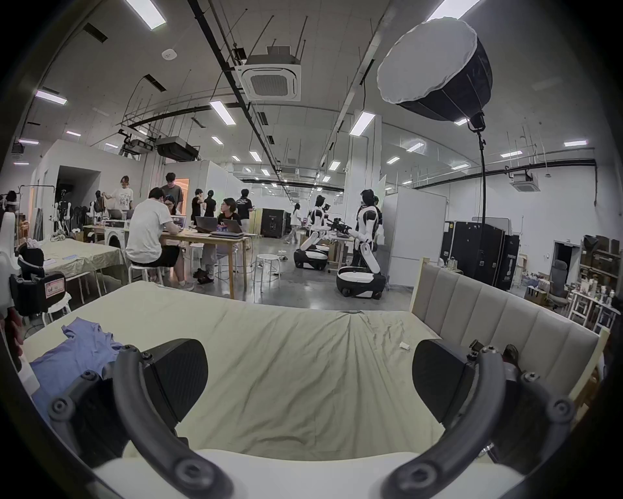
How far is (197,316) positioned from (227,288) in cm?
163.0

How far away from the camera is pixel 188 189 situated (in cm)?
579.1

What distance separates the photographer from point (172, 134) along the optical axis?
195.39 inches

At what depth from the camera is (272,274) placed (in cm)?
313.4

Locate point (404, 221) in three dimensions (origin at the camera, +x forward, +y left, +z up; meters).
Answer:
(2.847, -1.575, 0.484)

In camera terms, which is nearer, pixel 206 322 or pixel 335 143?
pixel 206 322

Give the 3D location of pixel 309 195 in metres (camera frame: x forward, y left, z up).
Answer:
(7.858, 0.113, 2.375)

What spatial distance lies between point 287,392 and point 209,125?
875.6cm

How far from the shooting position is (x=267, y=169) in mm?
7848

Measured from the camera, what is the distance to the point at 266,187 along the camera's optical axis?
7811 millimetres

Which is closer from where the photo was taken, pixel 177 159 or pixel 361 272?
pixel 361 272

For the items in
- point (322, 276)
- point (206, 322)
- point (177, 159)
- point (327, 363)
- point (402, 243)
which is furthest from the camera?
point (177, 159)

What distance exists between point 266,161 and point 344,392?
8.800m

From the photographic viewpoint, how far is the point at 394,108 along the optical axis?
14.052 ft

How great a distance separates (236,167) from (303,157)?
3181mm

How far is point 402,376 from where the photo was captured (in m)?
0.533

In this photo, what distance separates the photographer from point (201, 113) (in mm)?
4885

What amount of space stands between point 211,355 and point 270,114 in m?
7.566

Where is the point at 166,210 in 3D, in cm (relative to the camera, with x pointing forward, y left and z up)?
(149.8, 150.3, 40.3)

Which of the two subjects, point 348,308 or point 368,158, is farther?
point 368,158

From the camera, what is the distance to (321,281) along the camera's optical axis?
3.159 meters

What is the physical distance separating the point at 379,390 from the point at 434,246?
10.208 ft

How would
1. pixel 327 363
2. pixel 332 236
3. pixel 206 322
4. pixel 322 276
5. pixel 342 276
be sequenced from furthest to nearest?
1. pixel 332 236
2. pixel 322 276
3. pixel 342 276
4. pixel 206 322
5. pixel 327 363
